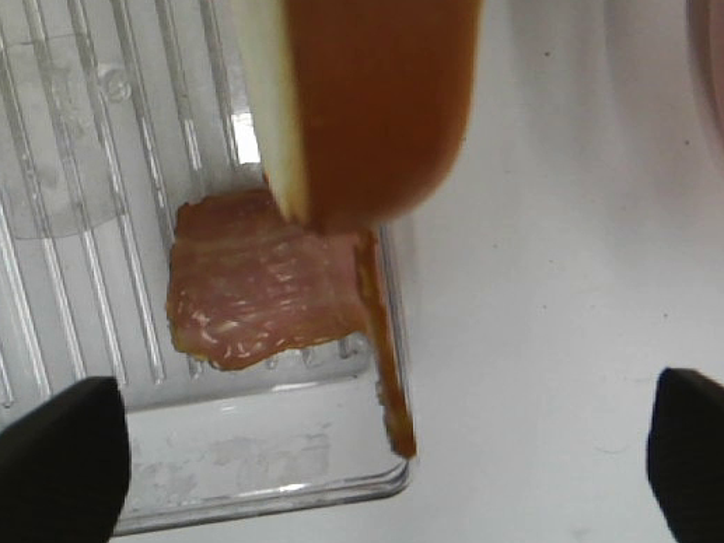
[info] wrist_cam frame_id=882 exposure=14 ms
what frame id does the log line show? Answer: 882
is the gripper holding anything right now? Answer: no, its fingers are apart with nothing gripped between them.
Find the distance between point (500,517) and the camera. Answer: I'd say 22.3 cm.
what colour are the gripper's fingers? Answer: black
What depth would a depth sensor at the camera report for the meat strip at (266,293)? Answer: 18.3 cm.
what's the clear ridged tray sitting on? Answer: the clear tray is on a white surface.
